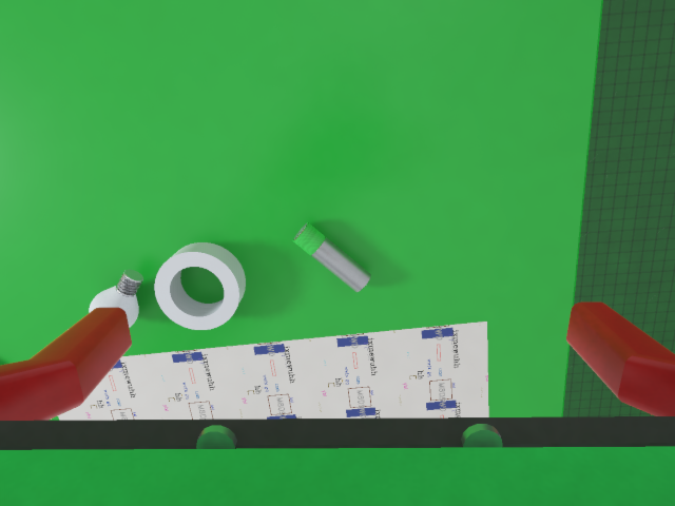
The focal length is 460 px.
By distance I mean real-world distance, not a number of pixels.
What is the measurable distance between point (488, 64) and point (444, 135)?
0.04 metres

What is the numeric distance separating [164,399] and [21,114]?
196mm

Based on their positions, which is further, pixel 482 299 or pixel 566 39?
pixel 482 299

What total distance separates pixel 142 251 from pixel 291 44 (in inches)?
5.92

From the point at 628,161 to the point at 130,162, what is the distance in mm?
945

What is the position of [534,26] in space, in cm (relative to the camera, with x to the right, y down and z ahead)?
(10.4, -11.9, 24.3)

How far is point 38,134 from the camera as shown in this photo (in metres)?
0.26

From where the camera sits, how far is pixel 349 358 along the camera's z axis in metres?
0.30

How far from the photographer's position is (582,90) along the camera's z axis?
0.25 meters

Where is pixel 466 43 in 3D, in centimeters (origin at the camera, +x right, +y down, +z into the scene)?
(6.9, -11.2, 24.6)

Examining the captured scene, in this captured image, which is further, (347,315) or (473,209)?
(347,315)

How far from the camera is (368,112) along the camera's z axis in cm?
25.7

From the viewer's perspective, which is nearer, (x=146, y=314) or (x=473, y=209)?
(x=473, y=209)

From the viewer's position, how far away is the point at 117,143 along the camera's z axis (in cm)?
26.4

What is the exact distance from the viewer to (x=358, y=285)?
0.899ft

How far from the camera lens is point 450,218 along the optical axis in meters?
0.28

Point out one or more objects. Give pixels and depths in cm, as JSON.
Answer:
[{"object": "battery", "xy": [332, 257], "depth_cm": 26.9}, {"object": "bulb", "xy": [121, 295], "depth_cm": 27.2}]

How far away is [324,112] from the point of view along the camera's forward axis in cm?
25.8
